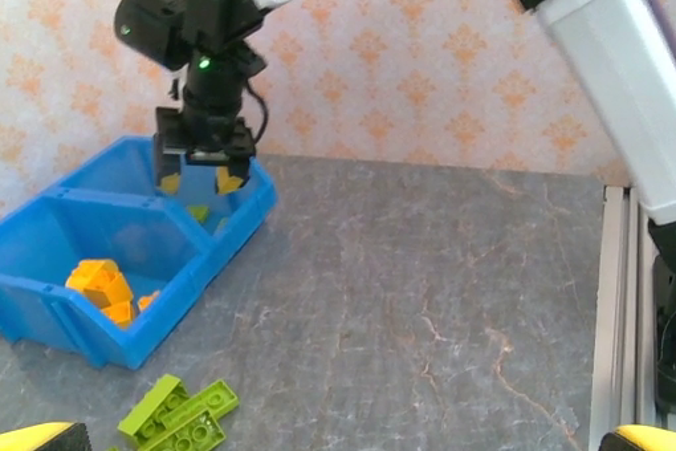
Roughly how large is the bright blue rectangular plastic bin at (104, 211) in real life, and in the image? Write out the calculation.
Actual size ≈ 36.1 cm
Edges: (5, 338), (259, 164)
Size in pixels = √((259 − 5)² + (338 − 164)²) = 308 px
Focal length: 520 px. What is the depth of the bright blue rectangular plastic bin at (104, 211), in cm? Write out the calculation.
Distance from the camera = focal length × actual size ÷ size in pixels = 520 × 36.1 ÷ 308 = 60.9 cm
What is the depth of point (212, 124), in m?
0.516
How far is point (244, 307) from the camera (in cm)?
59.1
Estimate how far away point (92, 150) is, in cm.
78.6
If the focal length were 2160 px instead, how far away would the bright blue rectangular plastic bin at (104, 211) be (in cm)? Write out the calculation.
Distance from the camera = focal length × actual size ÷ size in pixels = 2160 × 36.1 ÷ 308 = 253.2 cm
